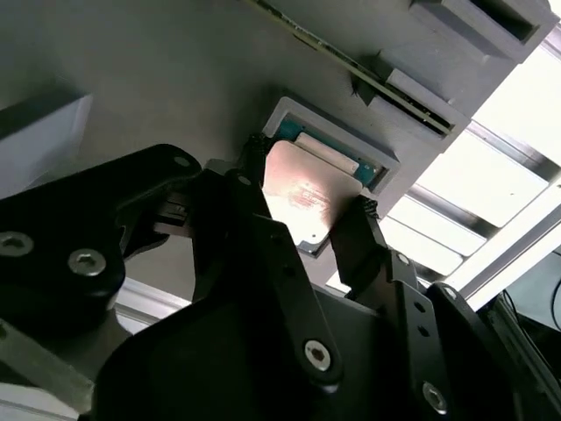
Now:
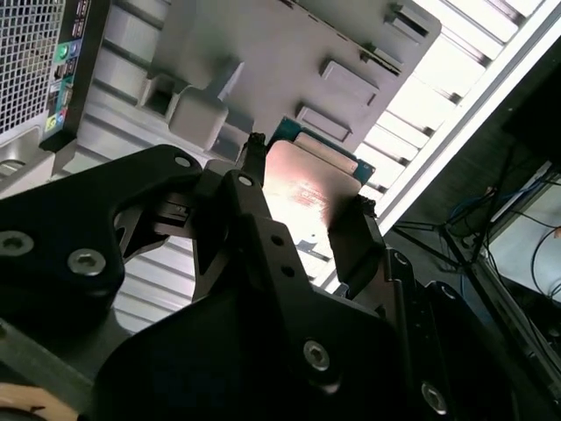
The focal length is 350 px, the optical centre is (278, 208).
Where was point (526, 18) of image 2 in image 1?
out of view
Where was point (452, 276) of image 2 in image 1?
hidden
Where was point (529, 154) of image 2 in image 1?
hidden
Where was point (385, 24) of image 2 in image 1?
[411, 12]
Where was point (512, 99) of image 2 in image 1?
hidden
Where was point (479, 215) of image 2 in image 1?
hidden
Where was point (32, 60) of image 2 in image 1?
out of view
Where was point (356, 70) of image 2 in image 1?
[341, 118]
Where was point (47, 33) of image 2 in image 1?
out of view
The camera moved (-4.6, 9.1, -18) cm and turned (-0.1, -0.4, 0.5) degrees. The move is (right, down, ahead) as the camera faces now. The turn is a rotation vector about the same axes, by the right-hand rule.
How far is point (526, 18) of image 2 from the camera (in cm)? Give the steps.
In image 1: out of view, so can't triangulate
Estimated depth ≈ 30.5 cm
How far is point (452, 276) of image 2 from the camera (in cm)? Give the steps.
In image 1: hidden, so can't triangulate
Estimated depth ≈ 157.9 cm
